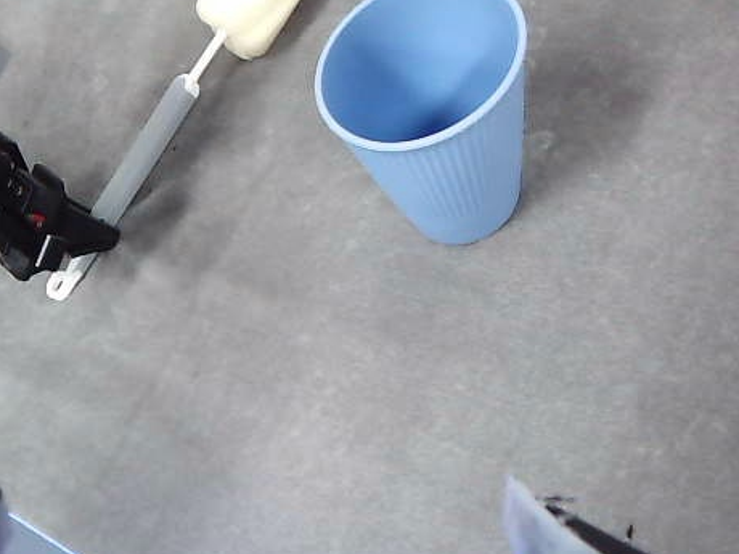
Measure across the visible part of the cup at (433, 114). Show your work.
Physical span ≈ 7.9 cm
Opposite edges: (322, 114), (522, 114)
Span in pixels = 522 - 322 = 200 px
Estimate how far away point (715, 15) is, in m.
0.353
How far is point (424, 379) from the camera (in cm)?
35.6
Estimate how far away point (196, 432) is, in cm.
40.0
